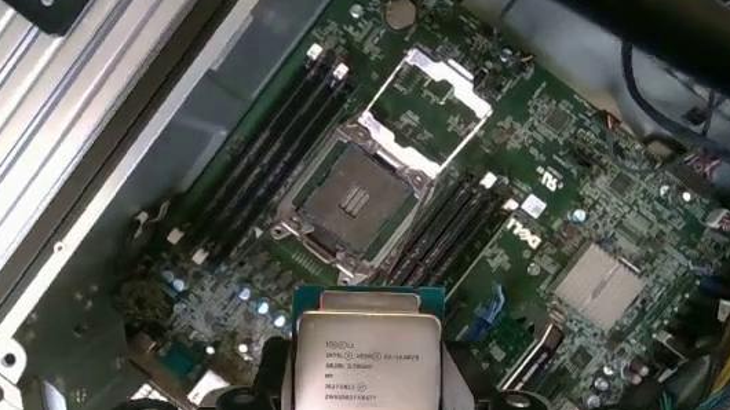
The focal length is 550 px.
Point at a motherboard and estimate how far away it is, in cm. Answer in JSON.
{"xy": [412, 153], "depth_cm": 34.7}
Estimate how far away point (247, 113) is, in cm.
36.0
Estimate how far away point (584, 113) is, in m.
0.355
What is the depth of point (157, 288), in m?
0.365
